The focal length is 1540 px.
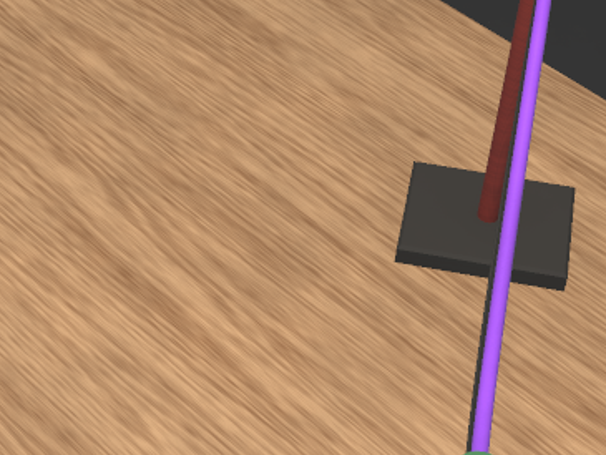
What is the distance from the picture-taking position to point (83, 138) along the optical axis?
0.97 m

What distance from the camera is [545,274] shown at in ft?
2.92

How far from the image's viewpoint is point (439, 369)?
0.85m

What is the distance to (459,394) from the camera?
0.84 m

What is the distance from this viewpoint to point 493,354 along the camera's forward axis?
588mm
